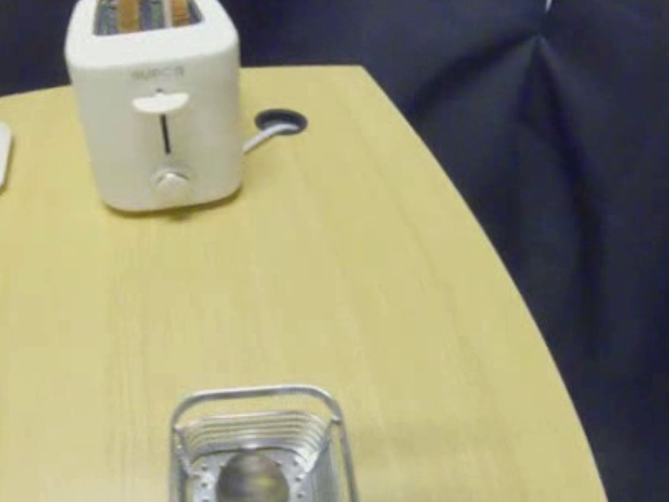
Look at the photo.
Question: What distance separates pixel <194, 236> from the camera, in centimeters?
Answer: Somewhere near 43 cm.

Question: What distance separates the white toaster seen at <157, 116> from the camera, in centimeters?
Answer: Somewhere near 36 cm.

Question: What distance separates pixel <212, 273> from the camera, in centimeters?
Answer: Somewhere near 40 cm.

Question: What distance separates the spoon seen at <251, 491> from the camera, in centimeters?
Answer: Somewhere near 24 cm.

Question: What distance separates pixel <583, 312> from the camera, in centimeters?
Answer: Somewhere near 87 cm.

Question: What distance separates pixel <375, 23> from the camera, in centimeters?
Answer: Somewhere near 80 cm.

